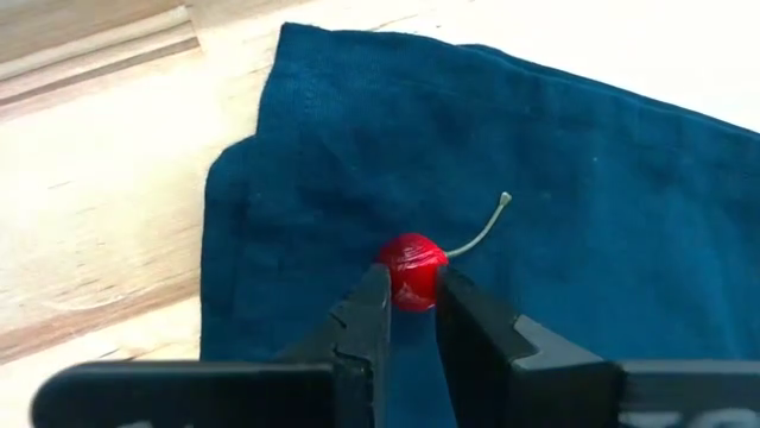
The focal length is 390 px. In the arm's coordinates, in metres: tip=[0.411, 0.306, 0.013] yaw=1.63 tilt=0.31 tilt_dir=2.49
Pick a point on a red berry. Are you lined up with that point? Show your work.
Red berry: pixel (411, 270)
Where the gripper would land: (417, 284)
Gap right in the image ≈ -0.002 m
Gap up in the image ≈ 0.004 m
Image right, in the arm's axes = (cos(yaw), sin(yaw)) = (cos(1.63), sin(1.63)) = (-0.059, 0.998)
Image up, in the arm's axes = (-sin(yaw), cos(yaw)) = (-0.998, -0.059)
Move = gap right * image right + gap up * image up = -0.002 * (-0.059, 0.998) + 0.004 * (-0.998, -0.059) = (-0.004, -0.002) m
Target = tip + move = (0.411, 0.306) + (-0.004, -0.002) = (0.407, 0.304) m
Length of the move = sqrt((-0.004)^2 + (-0.002)^2) = 0.004 m
Lined up (within 0.02 m)? 0.004 < 0.02, so yes
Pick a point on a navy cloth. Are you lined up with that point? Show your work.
Navy cloth: pixel (595, 178)
Where the gripper would land: (417, 284)
Gap right in the image ≈ 0.064 m
Gap up in the image ≈ 0.029 m
Image right, in the arm's axes = (cos(yaw), sin(yaw)) = (cos(1.63), sin(1.63)) = (-0.059, 0.998)
Image up, in the arm's axes = (-sin(yaw), cos(yaw)) = (-0.998, -0.059)
Move = gap right * image right + gap up * image up = 0.064 * (-0.059, 0.998) + 0.029 * (-0.998, -0.059) = (-0.033, 0.062) m
Target = tip + move = (0.411, 0.306) + (-0.033, 0.062) = (0.378, 0.368) m
Length of the move = sqrt((-0.033)^2 + 0.062^2) = 0.070 m
Lined up (within 0.02 m)? 0.070 >= 0.02, so no
